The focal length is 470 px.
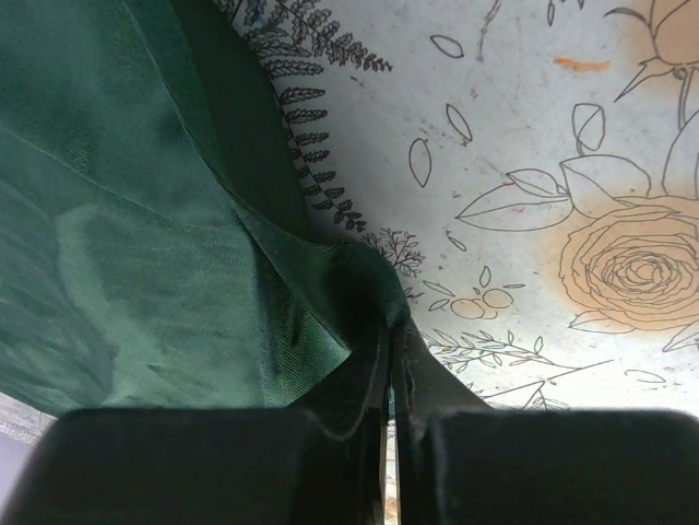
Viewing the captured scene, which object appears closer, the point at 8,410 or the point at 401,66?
the point at 401,66

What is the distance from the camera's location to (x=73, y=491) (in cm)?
3.2

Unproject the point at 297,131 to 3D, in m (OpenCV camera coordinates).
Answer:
(-0.011, -0.030, 0.109)

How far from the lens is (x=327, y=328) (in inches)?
5.62

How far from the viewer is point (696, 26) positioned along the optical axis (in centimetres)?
6.6

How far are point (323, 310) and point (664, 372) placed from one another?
98 millimetres

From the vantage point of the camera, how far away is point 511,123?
8.8 centimetres

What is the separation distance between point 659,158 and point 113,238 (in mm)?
162

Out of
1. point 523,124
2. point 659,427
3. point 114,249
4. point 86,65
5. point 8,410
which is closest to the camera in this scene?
point 659,427

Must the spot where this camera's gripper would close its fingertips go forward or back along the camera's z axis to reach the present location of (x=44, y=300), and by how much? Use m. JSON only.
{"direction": "forward", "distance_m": 0.081}

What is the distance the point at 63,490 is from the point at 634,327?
12.4 centimetres

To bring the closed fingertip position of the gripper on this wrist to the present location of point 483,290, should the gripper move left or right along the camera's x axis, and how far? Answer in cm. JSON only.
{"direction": "right", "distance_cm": 2.2}

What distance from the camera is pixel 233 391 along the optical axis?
0.230 metres

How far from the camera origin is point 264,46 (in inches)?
3.79

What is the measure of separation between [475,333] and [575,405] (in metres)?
0.046

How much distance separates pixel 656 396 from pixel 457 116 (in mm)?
106

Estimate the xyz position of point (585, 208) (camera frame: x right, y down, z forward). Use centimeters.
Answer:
(5.0, -1.1, 9.5)

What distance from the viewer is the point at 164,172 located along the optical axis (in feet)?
0.434

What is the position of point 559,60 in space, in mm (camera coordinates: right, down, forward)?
(36, -34, 77)

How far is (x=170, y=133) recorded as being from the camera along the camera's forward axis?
0.122m

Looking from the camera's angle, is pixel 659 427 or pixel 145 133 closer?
pixel 659 427

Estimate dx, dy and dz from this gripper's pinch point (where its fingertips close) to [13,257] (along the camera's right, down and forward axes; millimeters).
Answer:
(-152, -22, 59)

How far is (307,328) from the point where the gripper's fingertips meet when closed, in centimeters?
3.0

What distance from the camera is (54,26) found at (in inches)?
4.39

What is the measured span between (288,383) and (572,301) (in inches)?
4.20

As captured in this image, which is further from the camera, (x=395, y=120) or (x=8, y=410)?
(x=8, y=410)

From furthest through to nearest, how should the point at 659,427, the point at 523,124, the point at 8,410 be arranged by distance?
1. the point at 8,410
2. the point at 523,124
3. the point at 659,427
